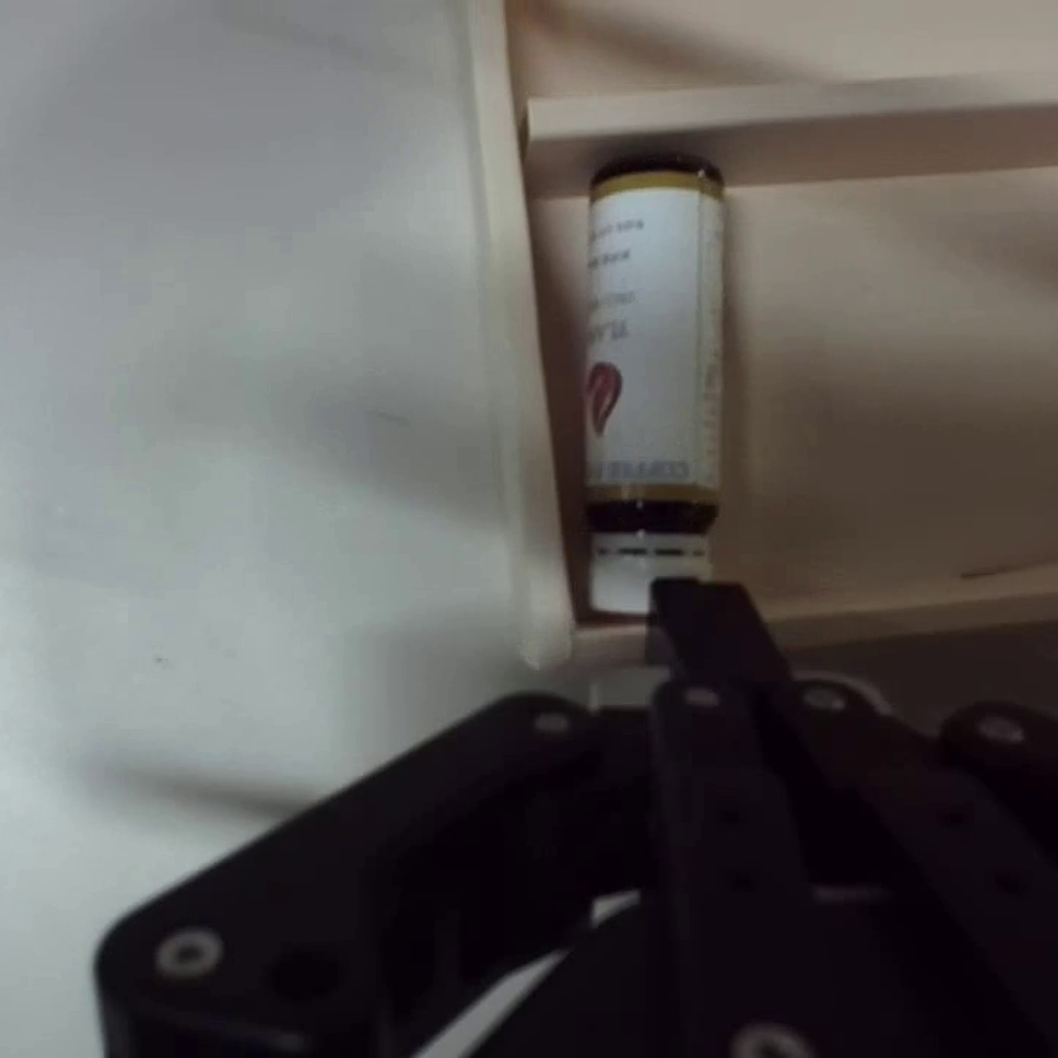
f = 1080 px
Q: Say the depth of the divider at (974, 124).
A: 0.203 metres
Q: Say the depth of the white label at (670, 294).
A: 0.191 metres
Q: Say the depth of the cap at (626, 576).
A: 0.190 metres
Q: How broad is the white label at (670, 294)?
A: 0.024 metres
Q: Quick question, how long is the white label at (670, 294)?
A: 0.053 metres
